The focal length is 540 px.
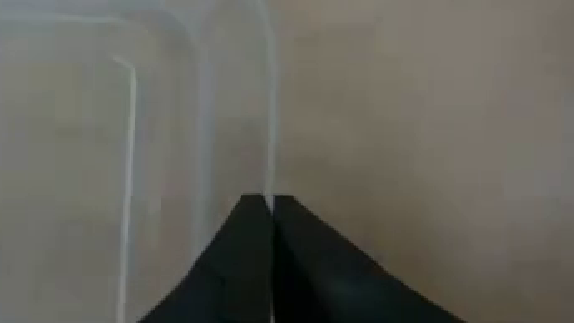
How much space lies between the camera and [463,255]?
116 mm

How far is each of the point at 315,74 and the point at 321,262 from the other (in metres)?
0.054

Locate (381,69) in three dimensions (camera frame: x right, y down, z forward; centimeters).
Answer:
(2.0, -2.0, 11.8)

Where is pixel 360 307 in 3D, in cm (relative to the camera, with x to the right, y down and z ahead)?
(0.8, 1.7, 6.5)

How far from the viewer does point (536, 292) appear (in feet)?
0.376

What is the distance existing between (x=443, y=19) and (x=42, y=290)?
0.359ft

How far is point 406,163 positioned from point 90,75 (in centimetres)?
7.5

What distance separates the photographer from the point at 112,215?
12.3 centimetres

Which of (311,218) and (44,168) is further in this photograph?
(44,168)

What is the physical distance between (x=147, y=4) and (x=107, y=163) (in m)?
0.039

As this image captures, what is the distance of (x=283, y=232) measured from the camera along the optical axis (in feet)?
0.287

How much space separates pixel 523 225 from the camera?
11.5 cm

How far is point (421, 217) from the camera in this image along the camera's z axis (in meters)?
0.117

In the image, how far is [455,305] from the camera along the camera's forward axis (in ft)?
0.381

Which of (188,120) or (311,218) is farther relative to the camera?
(188,120)

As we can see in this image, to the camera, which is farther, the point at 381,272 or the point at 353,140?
the point at 353,140

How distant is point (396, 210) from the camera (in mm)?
117
